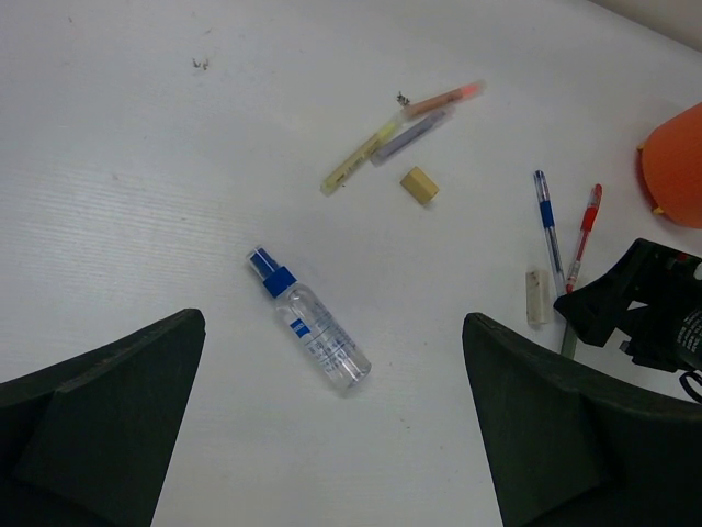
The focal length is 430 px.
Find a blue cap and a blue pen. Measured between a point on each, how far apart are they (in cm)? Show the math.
Blue cap: pixel (276, 277), depth ≈ 32.9 cm
Blue pen: pixel (542, 189), depth ≈ 47.1 cm
Offset across the image ≈ 28.6 cm
Depth offset = 47.1 - 32.9 = 14.2 cm
Straight-line distance = √(offset across the image² + depth offset²) = √(28.6² + 14.2²) = 31.9 cm
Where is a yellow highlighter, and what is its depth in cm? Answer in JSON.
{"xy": [386, 132], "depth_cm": 41.9}
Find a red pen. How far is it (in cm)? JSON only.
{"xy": [593, 205], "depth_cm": 49.2}
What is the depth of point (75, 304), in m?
0.297
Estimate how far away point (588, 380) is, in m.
0.086
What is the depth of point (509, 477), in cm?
10.7
